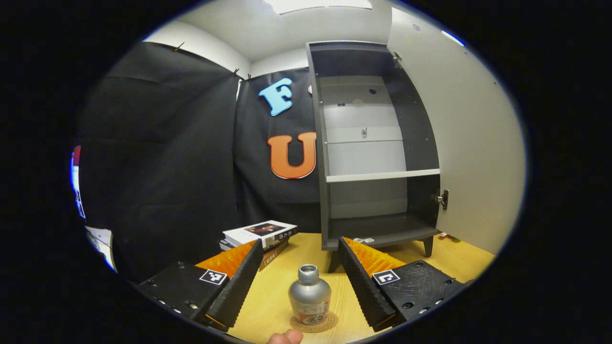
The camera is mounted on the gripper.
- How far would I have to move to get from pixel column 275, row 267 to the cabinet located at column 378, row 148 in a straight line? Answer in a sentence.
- The Euclidean distance from pixel column 275, row 267 to the cabinet located at column 378, row 148 measures 66 centimetres.
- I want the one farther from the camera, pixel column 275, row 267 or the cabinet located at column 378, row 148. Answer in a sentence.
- Depth comparison of pixel column 275, row 267 and the cabinet located at column 378, row 148: the farther is the cabinet located at column 378, row 148.
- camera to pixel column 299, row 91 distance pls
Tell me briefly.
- The depth of pixel column 299, row 91 is 92 centimetres.
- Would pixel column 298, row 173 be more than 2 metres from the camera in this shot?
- No
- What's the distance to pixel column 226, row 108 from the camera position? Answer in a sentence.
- In camera coordinates, pixel column 226, row 108 has a depth of 86 centimetres.
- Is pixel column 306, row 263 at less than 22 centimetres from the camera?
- No
